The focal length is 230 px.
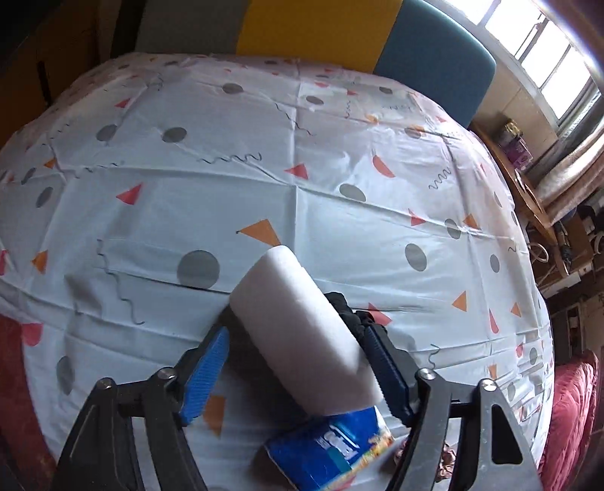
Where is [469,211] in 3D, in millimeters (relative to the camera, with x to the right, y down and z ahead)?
(252, -76, 264)

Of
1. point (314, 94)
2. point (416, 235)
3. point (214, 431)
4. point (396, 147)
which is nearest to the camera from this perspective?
point (214, 431)

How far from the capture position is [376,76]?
15.76 inches

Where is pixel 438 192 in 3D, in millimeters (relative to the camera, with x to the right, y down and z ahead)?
(193, -97, 265)

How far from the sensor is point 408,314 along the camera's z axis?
18.4 cm

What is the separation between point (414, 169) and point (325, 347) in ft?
0.92

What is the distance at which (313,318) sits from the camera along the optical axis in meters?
0.10

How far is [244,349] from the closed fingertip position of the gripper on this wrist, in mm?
40

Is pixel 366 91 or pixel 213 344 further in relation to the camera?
pixel 366 91

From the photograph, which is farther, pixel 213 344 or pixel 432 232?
pixel 432 232

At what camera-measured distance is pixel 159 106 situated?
208mm

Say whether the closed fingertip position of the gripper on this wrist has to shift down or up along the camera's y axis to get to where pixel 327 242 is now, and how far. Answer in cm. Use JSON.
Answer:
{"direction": "up", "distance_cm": 5.2}

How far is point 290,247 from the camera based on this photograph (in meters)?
0.18

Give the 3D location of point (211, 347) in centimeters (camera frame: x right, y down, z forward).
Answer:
(-3.8, 3.7, 9.3)

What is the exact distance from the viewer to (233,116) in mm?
236

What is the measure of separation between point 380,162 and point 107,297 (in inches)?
12.55

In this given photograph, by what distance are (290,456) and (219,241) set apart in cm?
15.2

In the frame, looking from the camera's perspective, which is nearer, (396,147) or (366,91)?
(396,147)

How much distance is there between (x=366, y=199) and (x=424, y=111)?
30.9cm

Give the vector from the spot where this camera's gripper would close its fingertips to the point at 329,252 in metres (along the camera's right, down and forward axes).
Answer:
(0.027, -0.044, 0.057)

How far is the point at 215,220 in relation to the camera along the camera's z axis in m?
0.17

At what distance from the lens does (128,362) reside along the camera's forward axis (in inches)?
4.40

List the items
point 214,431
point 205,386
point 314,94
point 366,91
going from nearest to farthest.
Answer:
point 205,386 → point 214,431 → point 314,94 → point 366,91

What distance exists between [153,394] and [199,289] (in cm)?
9.4

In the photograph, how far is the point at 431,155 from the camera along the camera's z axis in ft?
0.93

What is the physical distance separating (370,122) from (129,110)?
0.35m

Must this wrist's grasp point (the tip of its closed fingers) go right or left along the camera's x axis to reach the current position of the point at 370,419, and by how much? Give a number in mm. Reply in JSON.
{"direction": "right", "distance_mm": 47}
